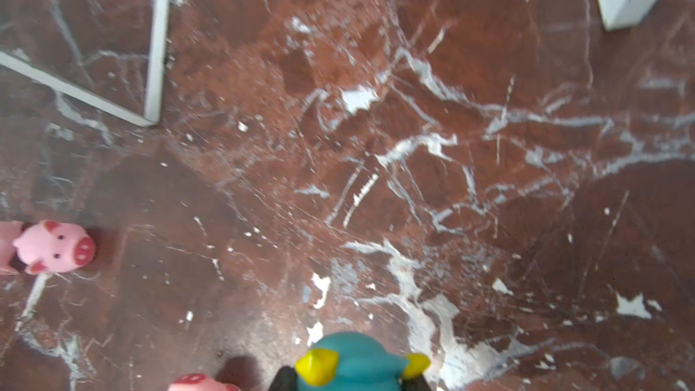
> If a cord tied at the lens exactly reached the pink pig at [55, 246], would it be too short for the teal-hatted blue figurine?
no
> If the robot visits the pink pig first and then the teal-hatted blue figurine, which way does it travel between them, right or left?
right
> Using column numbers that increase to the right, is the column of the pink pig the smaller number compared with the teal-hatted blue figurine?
yes
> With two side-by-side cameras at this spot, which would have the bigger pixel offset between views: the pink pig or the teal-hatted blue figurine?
the teal-hatted blue figurine
